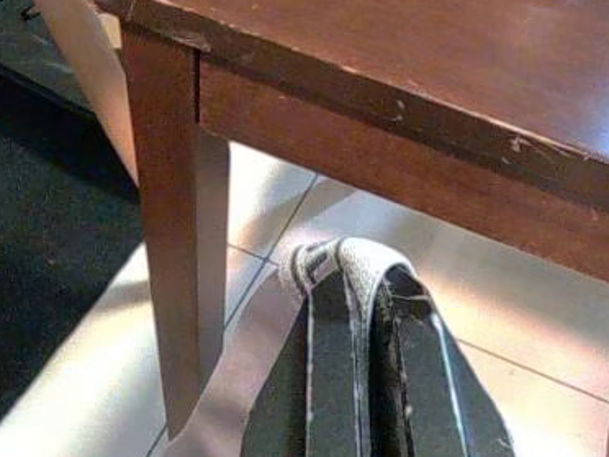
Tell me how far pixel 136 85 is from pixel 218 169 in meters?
0.084

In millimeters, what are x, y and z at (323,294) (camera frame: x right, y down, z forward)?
(3, 9, 96)

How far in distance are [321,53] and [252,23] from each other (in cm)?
3.8

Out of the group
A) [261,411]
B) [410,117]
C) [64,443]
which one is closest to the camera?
[261,411]

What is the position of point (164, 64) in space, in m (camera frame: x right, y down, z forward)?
(-0.076, -0.090, 0.363)

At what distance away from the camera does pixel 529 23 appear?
341 millimetres

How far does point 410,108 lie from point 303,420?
245 mm

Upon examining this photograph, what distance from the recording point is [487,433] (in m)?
0.075

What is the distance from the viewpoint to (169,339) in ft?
1.896

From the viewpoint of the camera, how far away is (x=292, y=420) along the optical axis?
76mm

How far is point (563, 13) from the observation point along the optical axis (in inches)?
13.83

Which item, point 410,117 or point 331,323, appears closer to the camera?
point 331,323

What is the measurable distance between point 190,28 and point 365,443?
11.16 inches

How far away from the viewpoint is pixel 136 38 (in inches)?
14.09

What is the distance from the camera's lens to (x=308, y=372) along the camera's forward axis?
8.1 centimetres

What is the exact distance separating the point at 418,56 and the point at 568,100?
0.072 meters

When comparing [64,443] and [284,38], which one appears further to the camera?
[64,443]

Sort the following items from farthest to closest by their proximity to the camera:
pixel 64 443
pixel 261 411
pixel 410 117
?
pixel 64 443
pixel 410 117
pixel 261 411

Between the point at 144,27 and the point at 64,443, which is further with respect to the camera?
the point at 64,443

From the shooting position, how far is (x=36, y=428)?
0.908 metres

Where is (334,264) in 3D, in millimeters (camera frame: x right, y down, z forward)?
(5, 5, 104)

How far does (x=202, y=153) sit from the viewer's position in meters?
0.411

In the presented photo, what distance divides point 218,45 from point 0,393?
0.787 m
